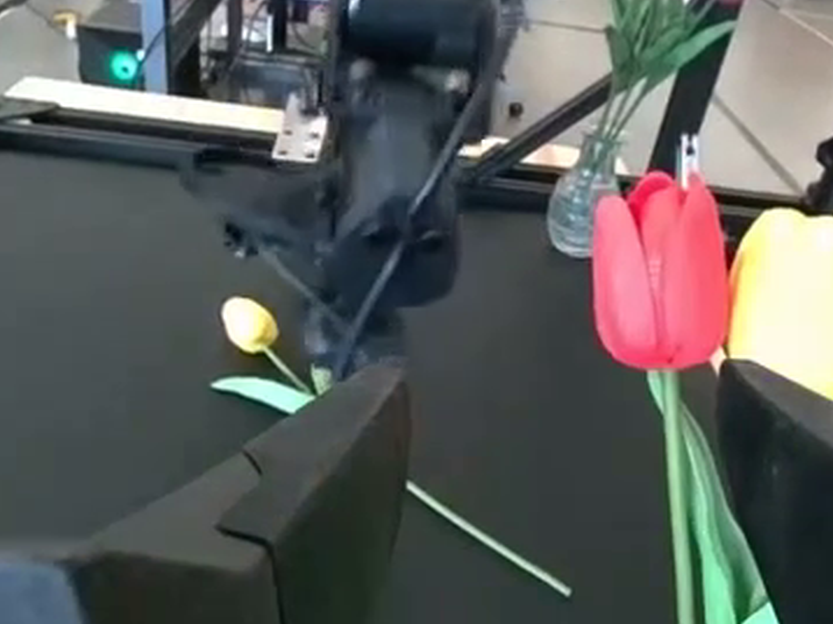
Input: how far is the red tulip seen at [657, 229] away from the gripper tips
Answer in mm. Just the number.
Output: 70
Input: How far would my fingertips travel in a straight line to get to the yellow tulip seen at [808, 327] in mm? Just the number.
Output: 79
